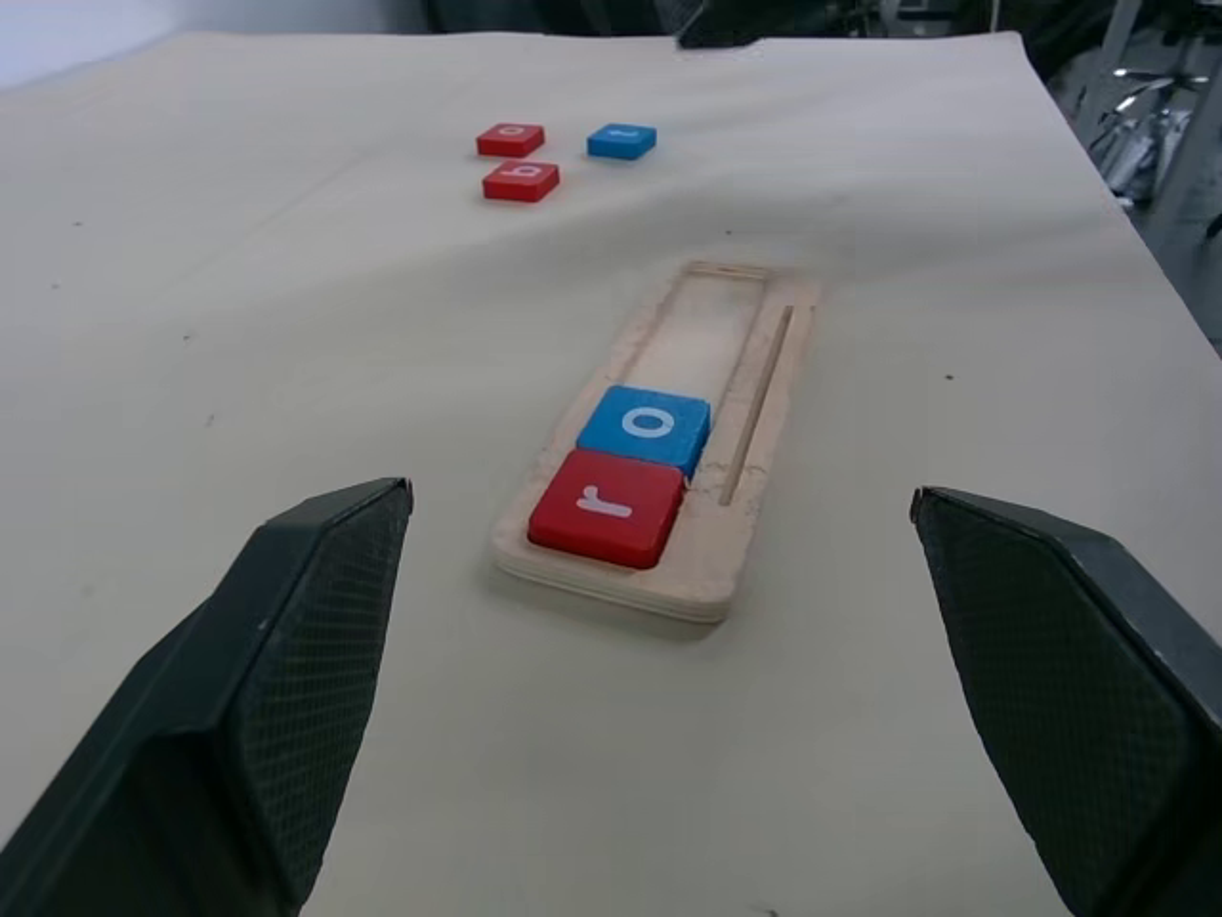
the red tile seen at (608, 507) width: 3.0 cm
